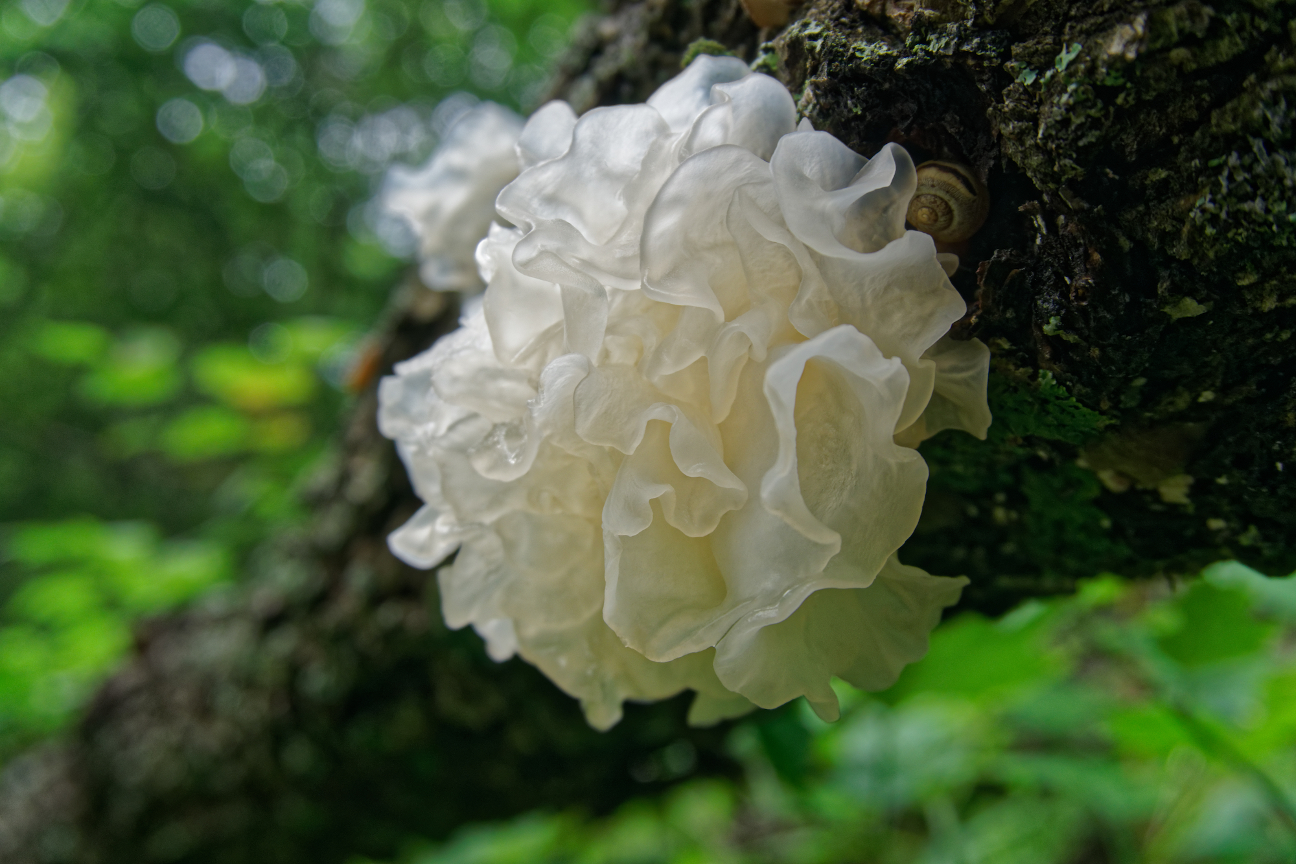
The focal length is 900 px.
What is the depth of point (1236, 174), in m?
0.072
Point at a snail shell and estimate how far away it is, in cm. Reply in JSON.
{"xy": [947, 201], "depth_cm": 8.4}
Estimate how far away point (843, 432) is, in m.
0.079
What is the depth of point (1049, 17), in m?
0.076
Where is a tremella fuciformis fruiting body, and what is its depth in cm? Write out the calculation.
Position in the image: (691, 409)
Edge pixels: (649, 694), (737, 61)
Apparent size = √((737 − 649)² + (694 − 61)²) = 639 px
Physical size ≈ 5.9 cm
Depth = focal length × physical size / apparent size = 900 × 5.9 / 639 = 8.3 cm
